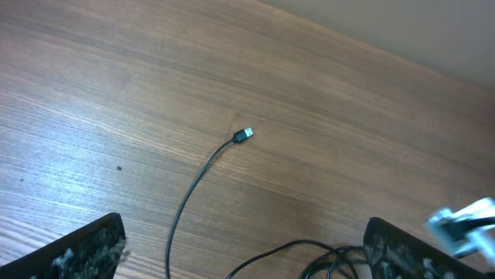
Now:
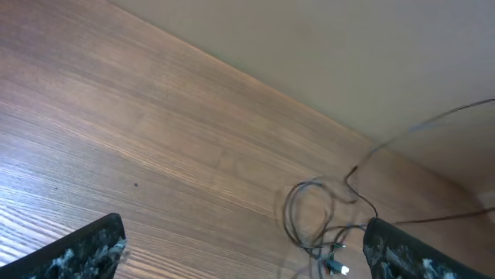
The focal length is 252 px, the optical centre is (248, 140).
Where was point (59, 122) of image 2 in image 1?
[27, 98]
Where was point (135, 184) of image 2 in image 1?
[118, 168]
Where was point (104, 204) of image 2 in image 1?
[80, 196]
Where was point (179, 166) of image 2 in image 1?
[176, 139]
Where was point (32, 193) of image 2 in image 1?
out of view
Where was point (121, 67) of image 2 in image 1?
[105, 18]
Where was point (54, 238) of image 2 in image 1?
[19, 241]
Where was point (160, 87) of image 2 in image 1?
[154, 38]
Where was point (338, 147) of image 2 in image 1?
[404, 94]
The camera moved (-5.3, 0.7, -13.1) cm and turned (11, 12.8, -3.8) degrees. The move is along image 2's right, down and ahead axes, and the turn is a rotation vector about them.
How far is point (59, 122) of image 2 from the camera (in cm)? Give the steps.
Same point in image 1: (27, 98)
Lens distortion: small
With the camera's turn undone = (27, 98) rotated by (-11, -12.8, 3.8) degrees = (-89, 122)
Parallax in x = -89 - 59 = -148 px
Pixels from centre = -89 - 248 = -337 px
Depth = (focal length · move right - pixels from centre · move ahead) / parallax = (252 · (-5.3) - (-337) · (-13.1)) / (-148) = (-1335.6 - 4414.7) / (-148) = -5750.3 / (-148) = 38.9 cm
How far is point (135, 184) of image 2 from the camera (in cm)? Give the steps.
Same point in image 1: (118, 168)
Lens distortion: small
With the camera's turn undone = (118, 168) rotated by (-11, -12.8, 3.8) degrees = (24, 215)
Parallax in x = 24 - 135 = -111 px
Pixels from centre = 24 - 248 = -224 px
Depth = (focal length · move right - pixels from centre · move ahead) / parallax = (252 · (-5.3) - (-224) · (-13.1)) / (-111) = (-1335.6 - 2934.4) / (-111) = -4270 / (-111) = 38.5 cm
